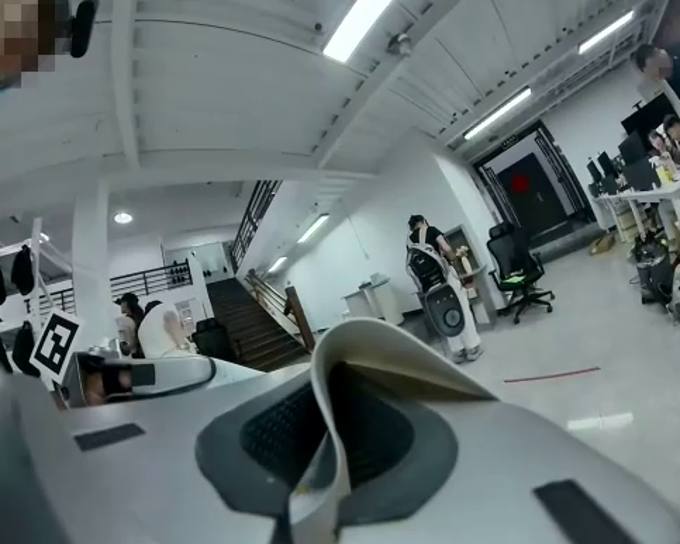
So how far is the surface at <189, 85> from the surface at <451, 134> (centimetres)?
364.6
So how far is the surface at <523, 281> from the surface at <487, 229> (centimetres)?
116.4
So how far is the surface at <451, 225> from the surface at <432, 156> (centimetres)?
100.5
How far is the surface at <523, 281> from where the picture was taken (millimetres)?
1959
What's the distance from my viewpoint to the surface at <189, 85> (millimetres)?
1087
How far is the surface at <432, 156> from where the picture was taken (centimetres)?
262.6
